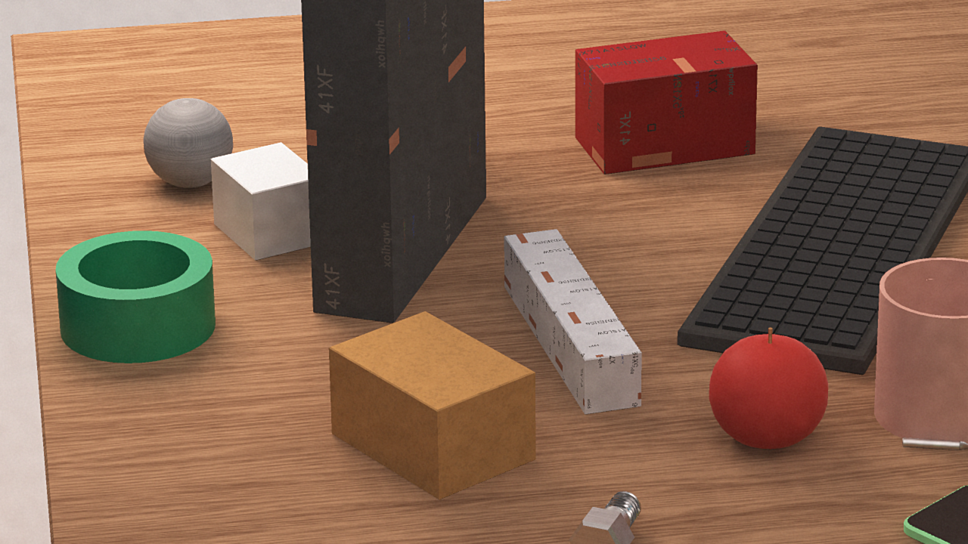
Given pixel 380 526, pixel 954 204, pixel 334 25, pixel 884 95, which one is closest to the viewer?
pixel 380 526

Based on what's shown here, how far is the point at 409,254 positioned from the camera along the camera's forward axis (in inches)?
93.02

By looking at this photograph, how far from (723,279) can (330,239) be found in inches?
10.75

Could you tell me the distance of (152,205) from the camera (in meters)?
2.524

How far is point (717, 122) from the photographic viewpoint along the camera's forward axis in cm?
257.1

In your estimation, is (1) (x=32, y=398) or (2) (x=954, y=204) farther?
(1) (x=32, y=398)

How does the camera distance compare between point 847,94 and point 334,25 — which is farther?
point 847,94

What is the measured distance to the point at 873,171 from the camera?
8.278ft

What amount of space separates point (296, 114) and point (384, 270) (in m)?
0.369

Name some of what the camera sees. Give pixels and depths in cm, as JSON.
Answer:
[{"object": "ball", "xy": [186, 141], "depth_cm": 251.0}, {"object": "keyboard", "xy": [832, 245], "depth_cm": 241.9}]

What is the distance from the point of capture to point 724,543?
2.082 m

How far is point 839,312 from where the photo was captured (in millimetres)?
2319

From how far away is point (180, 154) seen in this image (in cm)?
251.2

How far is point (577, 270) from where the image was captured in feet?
7.636

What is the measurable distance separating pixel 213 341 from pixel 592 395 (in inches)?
10.91

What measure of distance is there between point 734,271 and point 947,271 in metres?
0.199

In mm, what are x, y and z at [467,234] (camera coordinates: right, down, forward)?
(-12, -27, 2474)

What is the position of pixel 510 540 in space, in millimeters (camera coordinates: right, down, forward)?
(16, 164, 2088)
